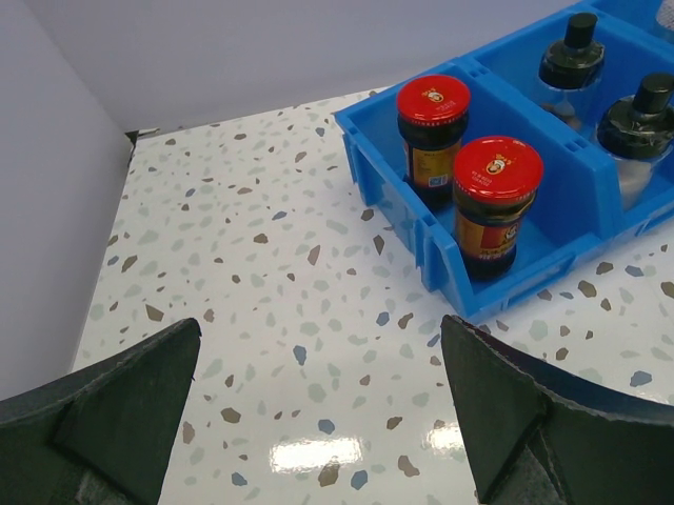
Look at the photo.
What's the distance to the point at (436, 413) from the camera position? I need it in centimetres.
35.2 centimetres
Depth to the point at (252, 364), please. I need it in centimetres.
40.7 centimetres
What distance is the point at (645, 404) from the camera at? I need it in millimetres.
70 millimetres
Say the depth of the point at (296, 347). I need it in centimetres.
40.9 centimetres
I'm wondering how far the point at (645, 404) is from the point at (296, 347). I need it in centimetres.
35.9 centimetres
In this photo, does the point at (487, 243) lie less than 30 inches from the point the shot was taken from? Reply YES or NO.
YES
